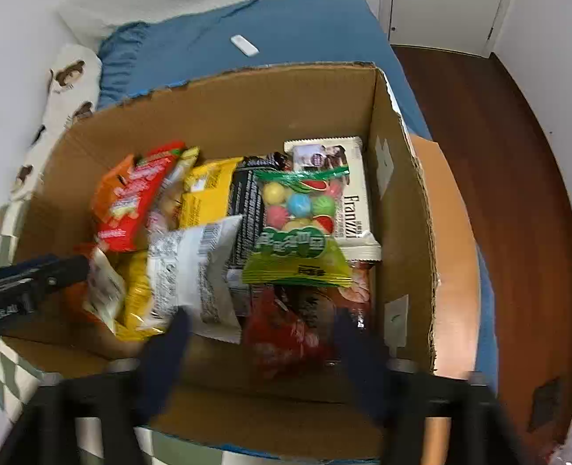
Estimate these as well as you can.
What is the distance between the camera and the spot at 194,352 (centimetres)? The spot at 194,352 sits about 20.1 cm away.
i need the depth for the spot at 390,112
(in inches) Around 6.2 in.
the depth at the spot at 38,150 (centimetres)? The spot at 38,150 sits about 70.3 cm away.
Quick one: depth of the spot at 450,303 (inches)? Maybe 6.6 in.
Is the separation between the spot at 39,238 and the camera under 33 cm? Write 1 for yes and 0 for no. 1
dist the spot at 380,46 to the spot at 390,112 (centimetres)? I get 80.8 cm.
